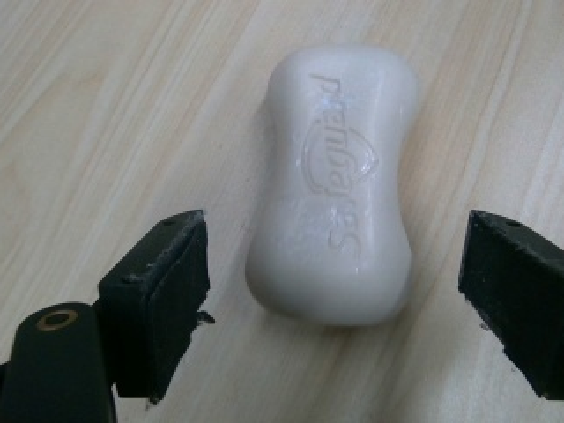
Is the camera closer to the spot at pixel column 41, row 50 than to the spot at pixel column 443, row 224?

No

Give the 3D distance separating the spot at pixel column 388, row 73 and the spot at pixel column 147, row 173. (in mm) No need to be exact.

~99 millimetres

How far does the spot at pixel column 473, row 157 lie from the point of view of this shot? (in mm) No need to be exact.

~137 millimetres

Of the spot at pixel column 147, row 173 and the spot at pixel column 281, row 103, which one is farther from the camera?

The spot at pixel column 147, row 173

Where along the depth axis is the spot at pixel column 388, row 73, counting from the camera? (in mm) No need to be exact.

~118 millimetres

